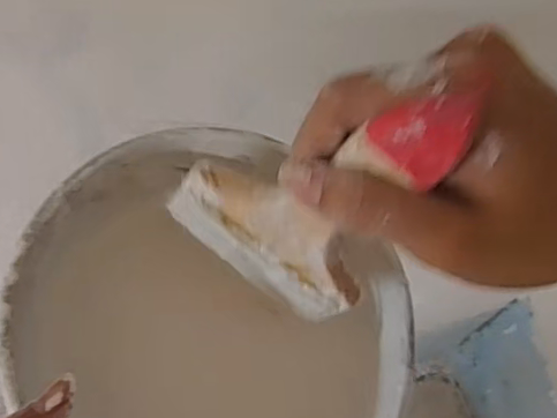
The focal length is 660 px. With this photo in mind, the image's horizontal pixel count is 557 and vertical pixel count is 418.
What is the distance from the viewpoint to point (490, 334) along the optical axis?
1635mm

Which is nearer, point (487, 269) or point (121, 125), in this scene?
point (487, 269)

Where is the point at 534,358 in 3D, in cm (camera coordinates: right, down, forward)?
(55.8, 32.6, 146.1)

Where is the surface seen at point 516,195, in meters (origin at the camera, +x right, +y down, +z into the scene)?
(0.072, -0.004, 0.202)

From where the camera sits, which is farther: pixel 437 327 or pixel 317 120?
pixel 437 327

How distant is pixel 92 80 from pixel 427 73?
0.232 meters

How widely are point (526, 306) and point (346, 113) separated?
135.6cm

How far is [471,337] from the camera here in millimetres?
1747

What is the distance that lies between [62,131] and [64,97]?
0.102 ft

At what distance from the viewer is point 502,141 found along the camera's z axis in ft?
0.641

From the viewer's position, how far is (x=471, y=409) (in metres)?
1.881

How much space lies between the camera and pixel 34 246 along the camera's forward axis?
0.296 meters

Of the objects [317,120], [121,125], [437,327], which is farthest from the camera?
[437,327]

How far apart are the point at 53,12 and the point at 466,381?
175.6cm

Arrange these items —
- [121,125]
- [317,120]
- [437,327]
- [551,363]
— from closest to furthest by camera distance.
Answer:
1. [317,120]
2. [121,125]
3. [551,363]
4. [437,327]

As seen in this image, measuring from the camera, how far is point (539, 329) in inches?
55.91

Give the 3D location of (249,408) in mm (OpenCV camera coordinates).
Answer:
(-19, 130, 429)

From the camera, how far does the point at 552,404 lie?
1.446m

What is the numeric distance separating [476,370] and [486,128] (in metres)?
1.698

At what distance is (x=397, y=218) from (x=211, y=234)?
132mm

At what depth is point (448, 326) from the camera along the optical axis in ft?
5.855

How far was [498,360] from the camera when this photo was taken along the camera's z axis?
5.322 feet

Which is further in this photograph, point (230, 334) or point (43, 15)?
point (230, 334)
